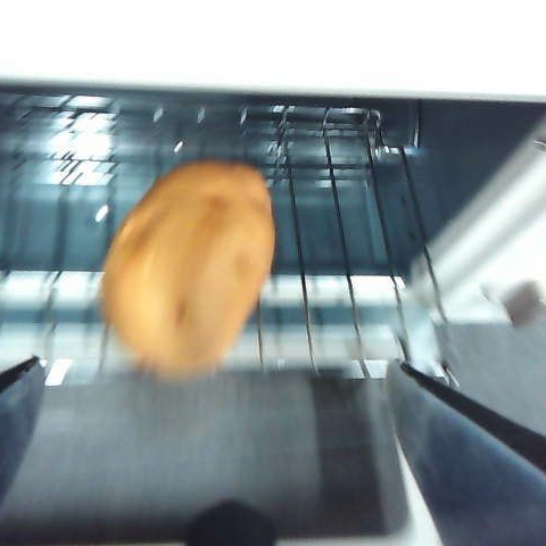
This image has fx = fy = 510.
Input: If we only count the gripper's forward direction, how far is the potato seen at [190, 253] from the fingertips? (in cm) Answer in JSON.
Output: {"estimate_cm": 6.6}
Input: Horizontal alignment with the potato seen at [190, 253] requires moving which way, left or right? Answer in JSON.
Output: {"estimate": "left"}
